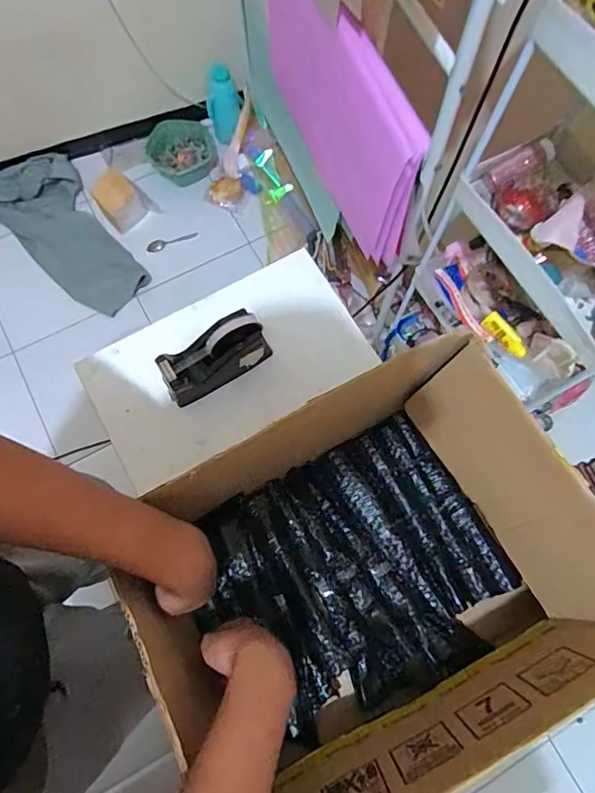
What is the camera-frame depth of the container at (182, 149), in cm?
169.3
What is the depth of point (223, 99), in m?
1.570
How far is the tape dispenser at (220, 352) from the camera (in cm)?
70.1
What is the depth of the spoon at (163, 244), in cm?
164.1
